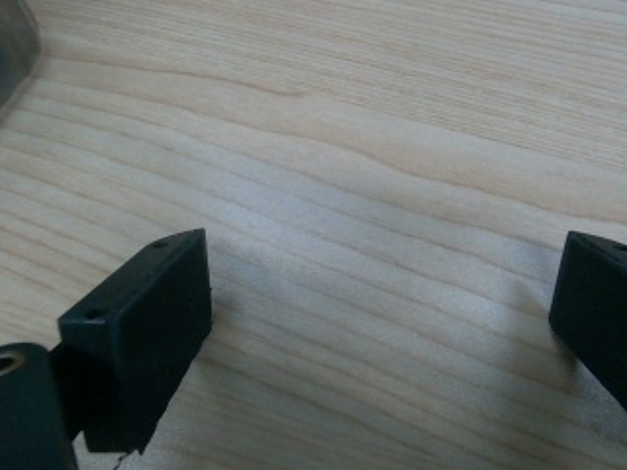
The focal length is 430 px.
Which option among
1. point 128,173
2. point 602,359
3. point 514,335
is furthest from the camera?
point 128,173

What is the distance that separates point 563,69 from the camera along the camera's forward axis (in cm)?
13.5

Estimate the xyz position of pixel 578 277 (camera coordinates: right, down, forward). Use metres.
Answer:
(0.051, 0.008, 0.078)

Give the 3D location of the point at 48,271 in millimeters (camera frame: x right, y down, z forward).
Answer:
(-67, 9, 112)

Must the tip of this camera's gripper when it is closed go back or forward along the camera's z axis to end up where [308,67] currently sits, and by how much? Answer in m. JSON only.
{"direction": "forward", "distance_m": 0.029}

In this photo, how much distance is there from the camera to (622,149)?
0.12m

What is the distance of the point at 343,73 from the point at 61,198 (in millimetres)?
92

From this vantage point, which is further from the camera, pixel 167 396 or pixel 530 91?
pixel 530 91

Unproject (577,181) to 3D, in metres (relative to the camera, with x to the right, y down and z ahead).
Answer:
(0.074, -0.015, 0.115)

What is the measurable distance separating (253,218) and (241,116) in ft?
0.12

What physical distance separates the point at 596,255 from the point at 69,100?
0.15m

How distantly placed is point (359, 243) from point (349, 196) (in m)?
0.01

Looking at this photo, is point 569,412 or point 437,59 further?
point 437,59

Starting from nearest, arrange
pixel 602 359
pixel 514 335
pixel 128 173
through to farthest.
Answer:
pixel 602 359
pixel 514 335
pixel 128 173

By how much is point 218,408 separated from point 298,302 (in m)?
0.03

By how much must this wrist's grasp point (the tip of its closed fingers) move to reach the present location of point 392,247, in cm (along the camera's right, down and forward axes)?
(0.5, -0.3, -0.3)

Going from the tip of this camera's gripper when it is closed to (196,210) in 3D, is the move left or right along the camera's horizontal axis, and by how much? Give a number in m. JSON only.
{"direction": "left", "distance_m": 0.047}

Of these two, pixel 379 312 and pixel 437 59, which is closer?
pixel 379 312

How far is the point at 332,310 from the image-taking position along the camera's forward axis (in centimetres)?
10.2

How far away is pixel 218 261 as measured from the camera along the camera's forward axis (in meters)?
0.11

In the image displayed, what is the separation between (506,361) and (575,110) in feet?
0.27

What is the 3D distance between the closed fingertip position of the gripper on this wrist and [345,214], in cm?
1.4

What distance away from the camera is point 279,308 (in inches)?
4.07

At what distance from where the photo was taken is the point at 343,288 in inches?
4.11

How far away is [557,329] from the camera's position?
95 mm

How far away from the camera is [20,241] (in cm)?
11.6

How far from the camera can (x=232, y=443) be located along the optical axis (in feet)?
0.30
